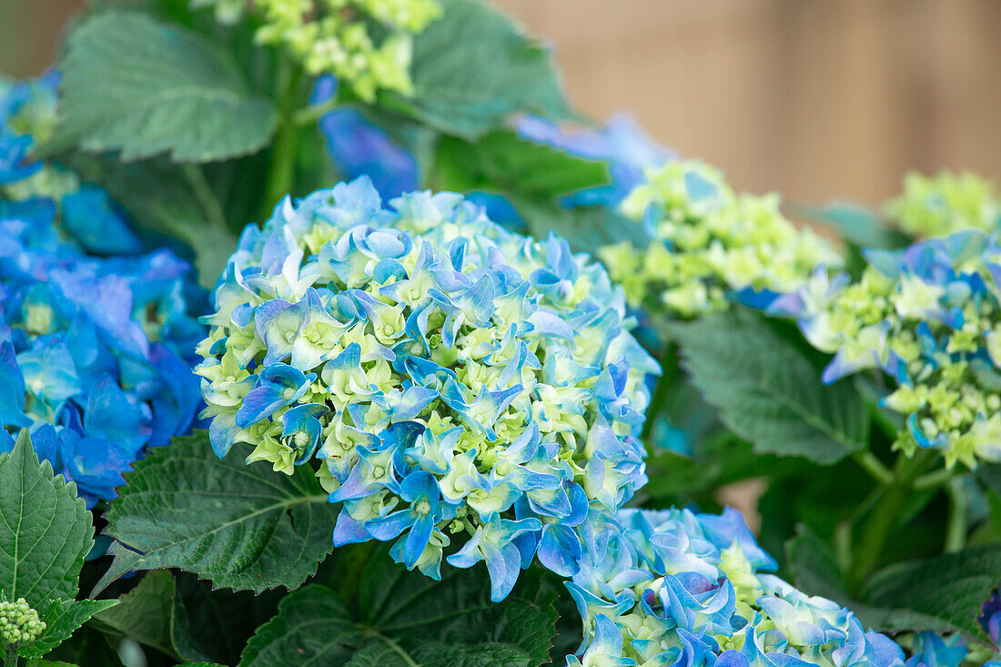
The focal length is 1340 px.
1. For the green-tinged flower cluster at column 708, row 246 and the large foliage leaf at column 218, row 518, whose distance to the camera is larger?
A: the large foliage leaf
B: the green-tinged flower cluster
B
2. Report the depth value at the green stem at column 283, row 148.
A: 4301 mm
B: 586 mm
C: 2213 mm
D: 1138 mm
B
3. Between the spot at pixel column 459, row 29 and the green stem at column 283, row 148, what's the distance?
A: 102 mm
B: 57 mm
A
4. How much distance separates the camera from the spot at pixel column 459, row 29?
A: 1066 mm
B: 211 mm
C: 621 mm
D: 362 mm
C
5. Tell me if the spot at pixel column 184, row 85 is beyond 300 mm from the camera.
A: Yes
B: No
A
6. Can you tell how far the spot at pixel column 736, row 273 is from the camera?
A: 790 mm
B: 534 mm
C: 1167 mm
B
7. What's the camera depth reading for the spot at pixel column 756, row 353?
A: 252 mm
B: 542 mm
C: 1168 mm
B
